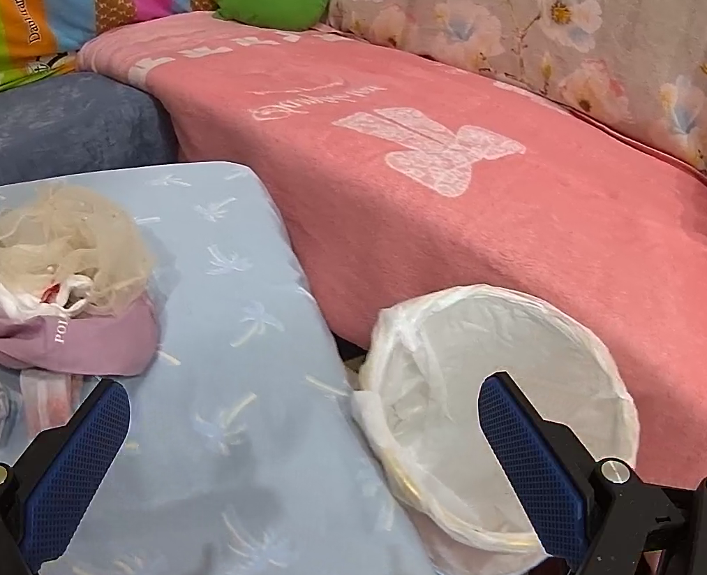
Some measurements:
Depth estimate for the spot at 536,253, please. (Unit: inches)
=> 16.7 inches
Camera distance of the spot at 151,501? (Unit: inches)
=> 8.8 inches
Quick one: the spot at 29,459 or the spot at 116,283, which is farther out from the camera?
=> the spot at 116,283
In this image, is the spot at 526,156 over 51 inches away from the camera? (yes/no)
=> no
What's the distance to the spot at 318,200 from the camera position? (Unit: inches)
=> 21.0 inches
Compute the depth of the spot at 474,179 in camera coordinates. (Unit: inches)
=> 20.3 inches
